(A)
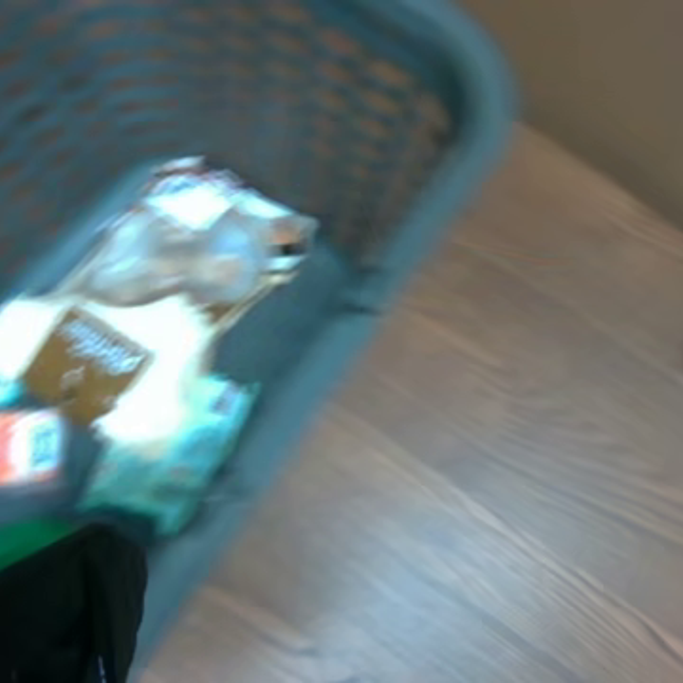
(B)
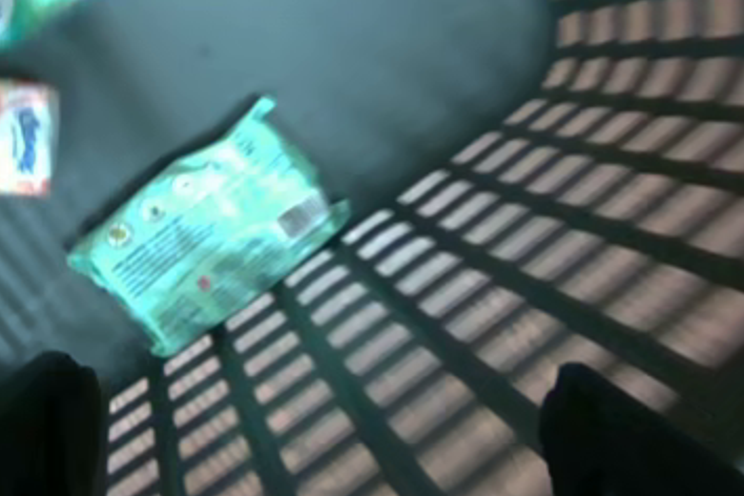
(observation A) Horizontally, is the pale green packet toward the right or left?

left

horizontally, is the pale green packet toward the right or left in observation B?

left

